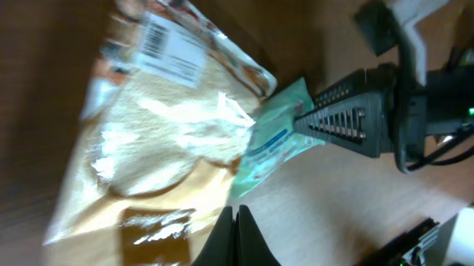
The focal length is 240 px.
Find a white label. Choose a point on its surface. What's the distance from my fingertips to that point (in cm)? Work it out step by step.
Where the fingertips would meet: at (235, 218), depth ≈ 9.5 cm
White label: at (173, 50), depth ≈ 16.9 cm
Forward = object depth − fingertip depth = 16.9 − 9.5 = 7.4 cm
Right of the fingertips ≈ -4.4 cm
Down from the fingertips ≈ -9.2 cm
Total distance = √(forward² + right² + down²) = √(7.4² + (-4.4)² + (-9.2)²) = 12.6 cm
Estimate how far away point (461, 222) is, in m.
0.736
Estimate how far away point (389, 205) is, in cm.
46.9
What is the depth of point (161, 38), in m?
0.165
